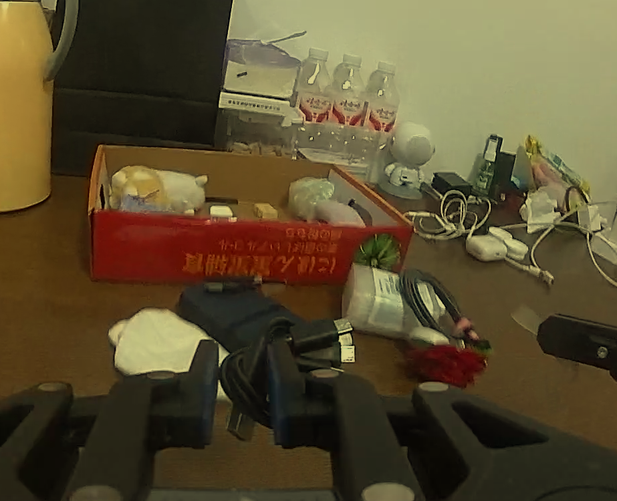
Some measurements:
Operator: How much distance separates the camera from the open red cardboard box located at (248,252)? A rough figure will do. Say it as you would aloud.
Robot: Forty-six centimetres.
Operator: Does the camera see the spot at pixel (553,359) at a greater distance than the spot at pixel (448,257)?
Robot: No.
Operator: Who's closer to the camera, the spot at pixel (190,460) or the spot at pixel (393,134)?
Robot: The spot at pixel (190,460).
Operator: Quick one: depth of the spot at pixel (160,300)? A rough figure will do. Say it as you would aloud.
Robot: Forty-two centimetres.
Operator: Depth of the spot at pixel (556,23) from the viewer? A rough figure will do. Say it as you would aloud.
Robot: Eighty-seven centimetres.
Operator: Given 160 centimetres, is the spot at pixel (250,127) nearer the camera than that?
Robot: Yes.
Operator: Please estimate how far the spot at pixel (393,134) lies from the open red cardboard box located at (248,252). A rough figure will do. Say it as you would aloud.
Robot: Forty-eight centimetres.
